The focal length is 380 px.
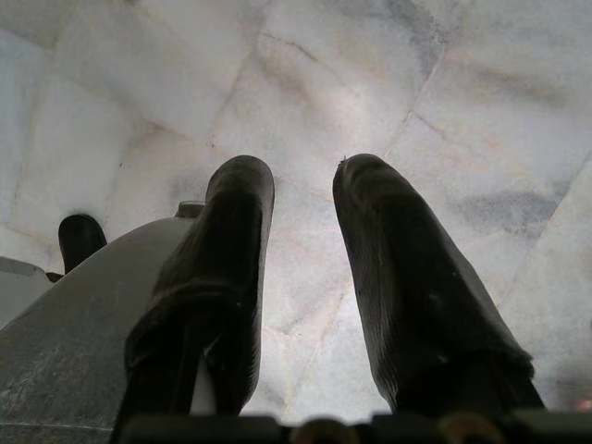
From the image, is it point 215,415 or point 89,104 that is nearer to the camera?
point 215,415

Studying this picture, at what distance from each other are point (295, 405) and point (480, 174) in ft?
1.774

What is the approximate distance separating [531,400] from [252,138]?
1.931ft

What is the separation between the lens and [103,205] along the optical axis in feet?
2.041

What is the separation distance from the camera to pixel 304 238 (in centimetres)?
65.3

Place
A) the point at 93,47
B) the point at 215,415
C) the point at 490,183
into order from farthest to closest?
1. the point at 490,183
2. the point at 93,47
3. the point at 215,415

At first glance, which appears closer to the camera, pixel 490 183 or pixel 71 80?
pixel 71 80

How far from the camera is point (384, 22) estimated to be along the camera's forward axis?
62.3 cm

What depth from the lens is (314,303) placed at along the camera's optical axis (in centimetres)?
66.9

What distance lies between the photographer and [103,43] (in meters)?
0.595

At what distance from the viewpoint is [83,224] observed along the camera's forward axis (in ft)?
2.020

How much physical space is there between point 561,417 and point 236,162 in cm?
9.1

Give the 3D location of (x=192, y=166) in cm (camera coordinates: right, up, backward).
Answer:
(-16.7, 8.4, -62.5)

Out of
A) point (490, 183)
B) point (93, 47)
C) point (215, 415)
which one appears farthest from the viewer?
point (490, 183)

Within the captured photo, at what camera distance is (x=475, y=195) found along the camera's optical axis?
0.672m

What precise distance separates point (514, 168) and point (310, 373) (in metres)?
0.525

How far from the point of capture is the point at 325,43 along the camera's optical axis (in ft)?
2.033

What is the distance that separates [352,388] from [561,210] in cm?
50.7

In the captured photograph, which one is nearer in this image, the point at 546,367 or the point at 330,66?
the point at 330,66

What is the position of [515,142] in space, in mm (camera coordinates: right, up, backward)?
(398, 131, -665)

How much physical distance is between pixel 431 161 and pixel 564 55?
0.296 metres

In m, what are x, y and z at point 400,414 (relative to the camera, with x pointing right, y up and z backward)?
(0.018, -0.034, -0.063)

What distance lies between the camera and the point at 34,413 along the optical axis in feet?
0.310
